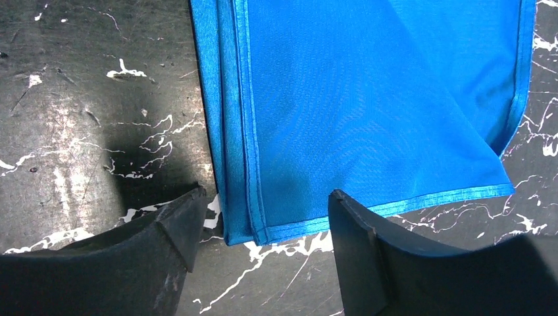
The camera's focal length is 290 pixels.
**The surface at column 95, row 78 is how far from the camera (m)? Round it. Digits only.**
0.13

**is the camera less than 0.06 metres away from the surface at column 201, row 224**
no

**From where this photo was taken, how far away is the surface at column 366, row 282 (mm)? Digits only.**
86

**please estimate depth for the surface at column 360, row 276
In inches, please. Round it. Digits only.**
4

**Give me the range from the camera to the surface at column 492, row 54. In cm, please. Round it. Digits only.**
23

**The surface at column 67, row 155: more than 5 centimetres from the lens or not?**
yes

